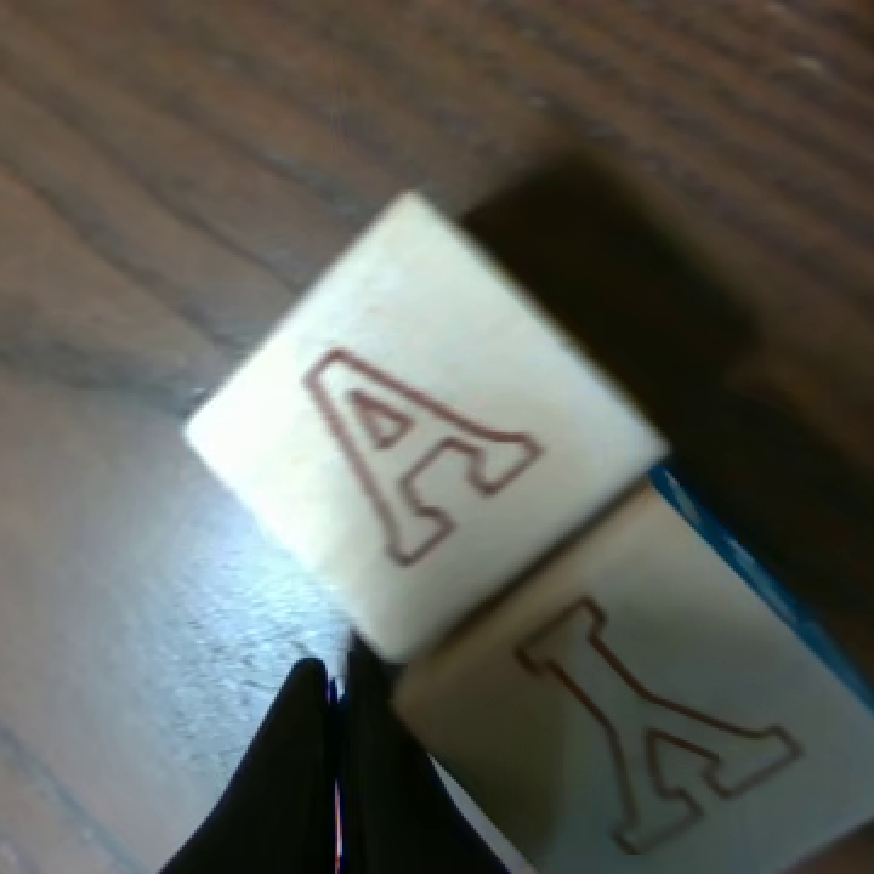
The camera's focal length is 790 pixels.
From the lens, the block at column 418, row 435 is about 67 millimetres away.
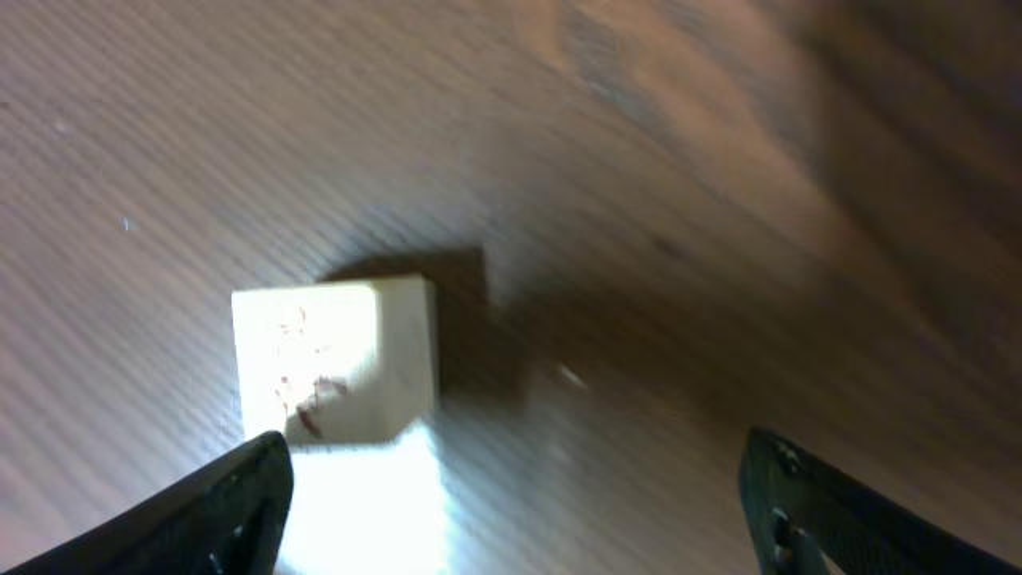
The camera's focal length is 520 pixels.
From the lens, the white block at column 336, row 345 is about 94 millimetres away.
